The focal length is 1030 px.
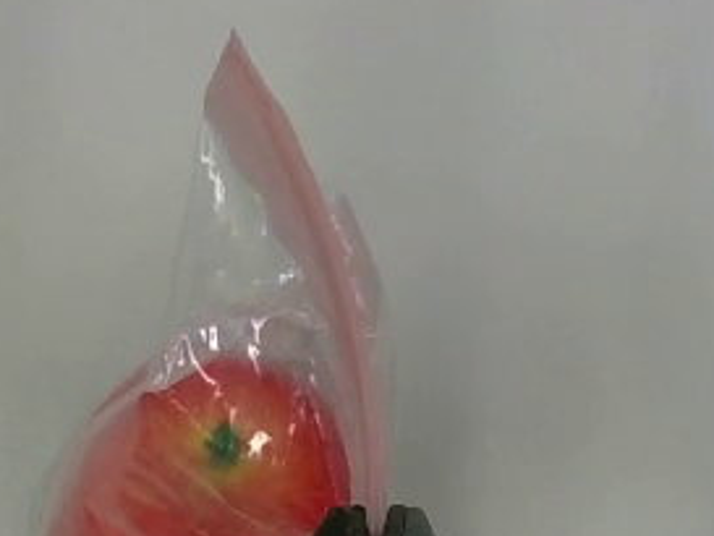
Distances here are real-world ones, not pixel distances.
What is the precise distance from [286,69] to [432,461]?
7.44 inches

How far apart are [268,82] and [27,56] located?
0.107m

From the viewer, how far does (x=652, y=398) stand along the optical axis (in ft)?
1.466

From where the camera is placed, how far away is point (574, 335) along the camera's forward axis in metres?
0.452

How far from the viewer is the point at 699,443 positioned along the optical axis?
1.452 ft

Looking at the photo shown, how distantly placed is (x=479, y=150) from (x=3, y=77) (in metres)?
0.215

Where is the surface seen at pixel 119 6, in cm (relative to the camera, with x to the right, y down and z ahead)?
(-10.8, -11.7, 48.1)

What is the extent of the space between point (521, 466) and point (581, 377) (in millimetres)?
48

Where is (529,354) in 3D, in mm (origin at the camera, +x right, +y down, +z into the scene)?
(76, 39, 449)

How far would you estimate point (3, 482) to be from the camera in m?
0.417

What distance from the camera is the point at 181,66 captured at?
0.475m

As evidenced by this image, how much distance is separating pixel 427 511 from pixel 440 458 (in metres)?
0.023

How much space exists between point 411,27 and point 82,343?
0.682ft

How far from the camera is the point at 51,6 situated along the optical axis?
0.479 meters

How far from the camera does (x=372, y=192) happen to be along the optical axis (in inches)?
18.30

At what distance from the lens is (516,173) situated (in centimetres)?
47.2

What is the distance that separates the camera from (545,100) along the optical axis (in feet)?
1.586

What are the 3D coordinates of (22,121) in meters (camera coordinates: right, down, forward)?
(-0.147, -0.063, 0.463)
